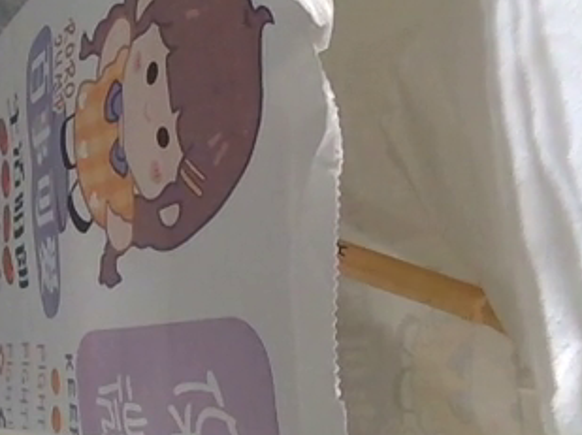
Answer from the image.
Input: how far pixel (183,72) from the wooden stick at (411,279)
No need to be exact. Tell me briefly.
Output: Just about 11 cm.
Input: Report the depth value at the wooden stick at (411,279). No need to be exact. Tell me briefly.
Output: About 24 cm.
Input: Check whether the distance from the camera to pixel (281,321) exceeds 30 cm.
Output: Nope.
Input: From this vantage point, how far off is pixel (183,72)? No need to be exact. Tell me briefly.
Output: Roughly 16 cm from the viewpoint.
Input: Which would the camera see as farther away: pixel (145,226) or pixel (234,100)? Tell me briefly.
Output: It's pixel (145,226).
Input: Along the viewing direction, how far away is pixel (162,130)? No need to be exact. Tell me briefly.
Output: 17 cm or so.
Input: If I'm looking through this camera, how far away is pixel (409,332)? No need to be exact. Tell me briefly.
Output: It's about 27 cm away.
